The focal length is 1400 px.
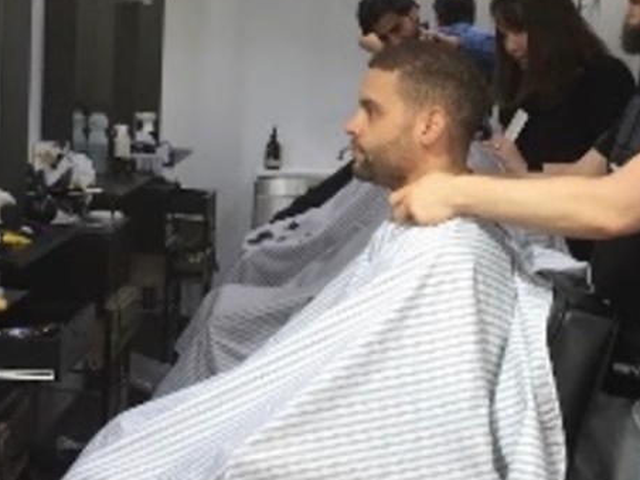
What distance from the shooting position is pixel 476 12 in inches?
258

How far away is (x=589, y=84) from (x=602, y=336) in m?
1.52

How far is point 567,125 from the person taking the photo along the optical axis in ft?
11.2

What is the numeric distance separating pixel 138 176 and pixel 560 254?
259 cm

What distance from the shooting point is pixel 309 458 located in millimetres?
1918

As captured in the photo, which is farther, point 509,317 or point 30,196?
point 30,196

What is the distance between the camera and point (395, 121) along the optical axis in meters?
2.14

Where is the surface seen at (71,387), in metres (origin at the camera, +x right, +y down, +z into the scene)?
(-0.60, 0.36, 3.34)

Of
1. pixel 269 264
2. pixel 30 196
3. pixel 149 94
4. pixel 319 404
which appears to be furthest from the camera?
pixel 149 94

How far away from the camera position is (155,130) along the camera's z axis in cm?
587

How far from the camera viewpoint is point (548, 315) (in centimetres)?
206

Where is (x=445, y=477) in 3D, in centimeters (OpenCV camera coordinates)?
(17, 32, 192)

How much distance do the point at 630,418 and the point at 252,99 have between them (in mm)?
4857

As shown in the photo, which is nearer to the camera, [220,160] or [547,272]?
[547,272]

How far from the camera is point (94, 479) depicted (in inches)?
76.8

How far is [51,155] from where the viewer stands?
13.4ft

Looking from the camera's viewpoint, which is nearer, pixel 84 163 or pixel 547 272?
pixel 547 272

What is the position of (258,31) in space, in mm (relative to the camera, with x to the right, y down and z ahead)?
(-298, -1004, 6750)

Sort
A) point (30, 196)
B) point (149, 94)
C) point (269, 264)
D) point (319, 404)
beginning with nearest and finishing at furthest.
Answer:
point (319, 404)
point (30, 196)
point (269, 264)
point (149, 94)

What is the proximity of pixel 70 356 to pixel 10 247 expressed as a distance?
586 mm

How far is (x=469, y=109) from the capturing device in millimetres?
2157

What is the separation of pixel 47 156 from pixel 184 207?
3.96 feet

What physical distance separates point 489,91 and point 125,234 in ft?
6.23
